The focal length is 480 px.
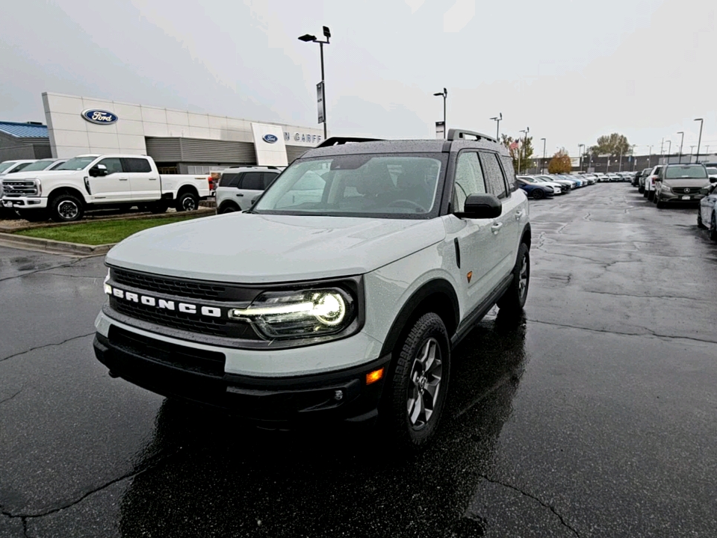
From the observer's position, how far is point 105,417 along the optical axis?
3.33 meters

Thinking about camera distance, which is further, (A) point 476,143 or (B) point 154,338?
(A) point 476,143

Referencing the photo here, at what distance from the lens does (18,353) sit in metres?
4.60

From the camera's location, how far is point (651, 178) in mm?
26831

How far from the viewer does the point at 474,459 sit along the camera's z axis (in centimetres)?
282

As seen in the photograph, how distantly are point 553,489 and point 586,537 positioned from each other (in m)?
0.33

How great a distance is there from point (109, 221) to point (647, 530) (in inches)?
630

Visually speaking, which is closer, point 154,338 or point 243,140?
point 154,338

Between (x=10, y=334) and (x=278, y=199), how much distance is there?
3.50 meters

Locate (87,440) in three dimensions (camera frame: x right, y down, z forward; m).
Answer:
(-1.73, 1.09, 3.06)

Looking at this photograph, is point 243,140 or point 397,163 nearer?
point 397,163

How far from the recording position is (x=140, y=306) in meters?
2.63

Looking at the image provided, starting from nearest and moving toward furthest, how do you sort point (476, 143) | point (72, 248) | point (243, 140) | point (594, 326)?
1. point (476, 143)
2. point (594, 326)
3. point (72, 248)
4. point (243, 140)

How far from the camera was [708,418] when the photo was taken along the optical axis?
322 centimetres

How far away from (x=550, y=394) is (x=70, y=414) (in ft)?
11.4

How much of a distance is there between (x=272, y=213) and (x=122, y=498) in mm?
2126

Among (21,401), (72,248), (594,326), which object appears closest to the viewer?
(21,401)

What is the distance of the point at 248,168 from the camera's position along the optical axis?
14.8 metres

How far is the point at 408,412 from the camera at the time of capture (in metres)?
2.64

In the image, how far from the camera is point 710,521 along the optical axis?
2.28 m

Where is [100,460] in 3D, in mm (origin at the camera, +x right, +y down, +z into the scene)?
(-1527, 1133, 2851)

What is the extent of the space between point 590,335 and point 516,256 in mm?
1093

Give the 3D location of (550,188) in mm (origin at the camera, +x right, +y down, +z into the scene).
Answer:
(13914, -5836, 34595)
